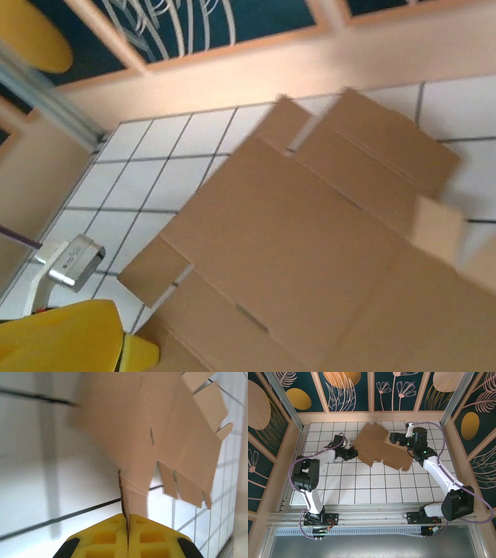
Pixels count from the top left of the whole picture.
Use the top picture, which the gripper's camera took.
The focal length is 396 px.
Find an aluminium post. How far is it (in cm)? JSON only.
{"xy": [32, 78], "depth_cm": 72.5}
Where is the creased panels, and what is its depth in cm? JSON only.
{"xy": [313, 258], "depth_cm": 37.1}
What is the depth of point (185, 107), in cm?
69.1
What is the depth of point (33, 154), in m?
0.747
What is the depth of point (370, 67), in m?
0.508
